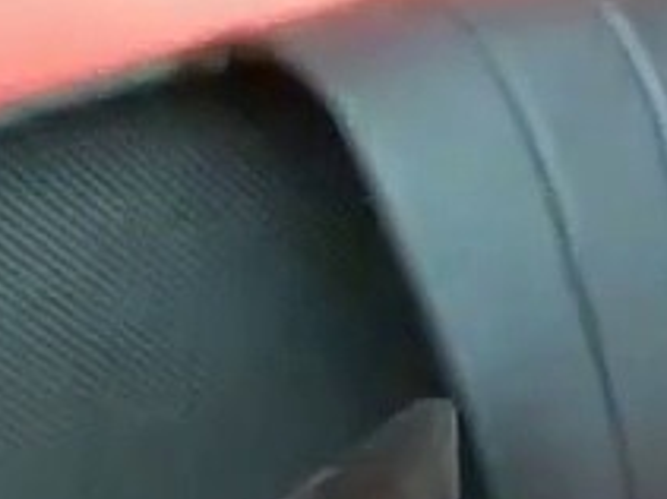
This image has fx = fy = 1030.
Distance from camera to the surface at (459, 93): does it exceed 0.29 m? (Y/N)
N
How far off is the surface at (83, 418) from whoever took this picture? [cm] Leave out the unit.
15.7
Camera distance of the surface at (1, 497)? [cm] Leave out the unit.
15.6
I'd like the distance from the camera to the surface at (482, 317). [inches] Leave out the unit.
5.0
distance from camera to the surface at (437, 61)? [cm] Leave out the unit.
13.0
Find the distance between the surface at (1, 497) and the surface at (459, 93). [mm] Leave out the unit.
88
